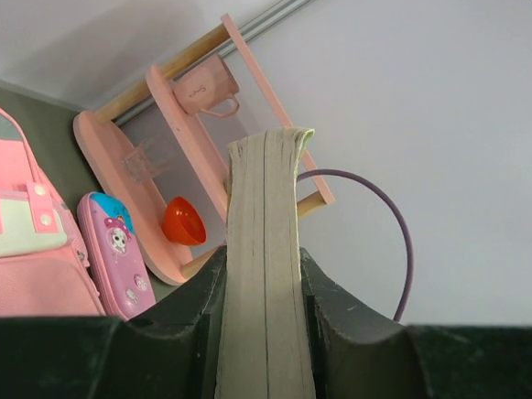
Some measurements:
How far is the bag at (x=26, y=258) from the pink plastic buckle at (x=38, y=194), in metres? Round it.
0.08 m.
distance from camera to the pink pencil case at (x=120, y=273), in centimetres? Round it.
52 cm.
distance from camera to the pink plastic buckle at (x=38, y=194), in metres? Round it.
0.38 m.
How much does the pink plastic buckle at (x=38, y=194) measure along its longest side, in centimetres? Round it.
5 cm.
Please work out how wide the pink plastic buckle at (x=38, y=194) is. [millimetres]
24 mm.
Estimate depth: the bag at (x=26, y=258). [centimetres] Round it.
33 cm.
